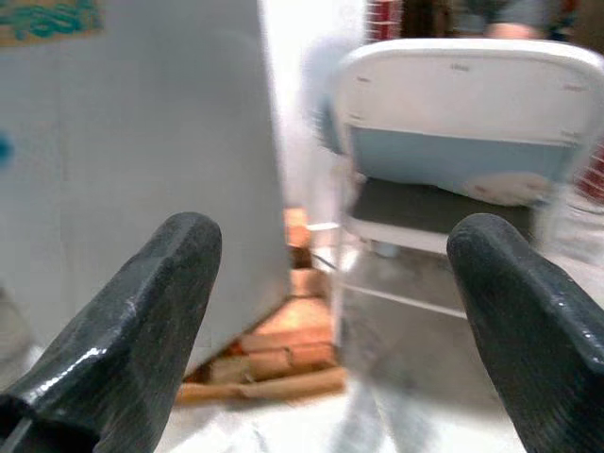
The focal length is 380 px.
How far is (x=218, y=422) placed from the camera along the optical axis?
2.835ft

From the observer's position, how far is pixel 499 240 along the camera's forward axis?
0.088m

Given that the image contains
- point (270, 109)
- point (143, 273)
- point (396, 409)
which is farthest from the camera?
point (396, 409)

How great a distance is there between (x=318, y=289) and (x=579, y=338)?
0.858 meters

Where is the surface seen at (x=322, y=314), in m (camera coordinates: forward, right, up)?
(0.849, 0.045, -0.206)

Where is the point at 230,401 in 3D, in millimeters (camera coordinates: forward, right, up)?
(899, -167, -423)

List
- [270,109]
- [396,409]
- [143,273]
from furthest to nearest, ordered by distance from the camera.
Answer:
[396,409] > [270,109] > [143,273]

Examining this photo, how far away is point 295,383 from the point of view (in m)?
0.871

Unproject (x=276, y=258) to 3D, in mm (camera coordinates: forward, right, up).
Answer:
(828, -55, -79)

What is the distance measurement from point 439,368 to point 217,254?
0.944 metres

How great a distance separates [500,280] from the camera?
0.256 ft

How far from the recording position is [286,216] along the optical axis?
2.573ft

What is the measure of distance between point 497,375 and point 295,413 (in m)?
0.878

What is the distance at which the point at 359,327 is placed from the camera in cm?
102.9

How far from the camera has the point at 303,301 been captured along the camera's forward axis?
88.3 cm

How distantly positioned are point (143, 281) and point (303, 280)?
86.7cm

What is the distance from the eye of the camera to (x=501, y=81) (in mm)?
525

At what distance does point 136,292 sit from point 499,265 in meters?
0.070

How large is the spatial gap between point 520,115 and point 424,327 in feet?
2.023

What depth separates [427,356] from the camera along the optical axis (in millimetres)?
938

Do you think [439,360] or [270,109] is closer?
[270,109]

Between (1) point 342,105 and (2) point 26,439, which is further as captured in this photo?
(1) point 342,105
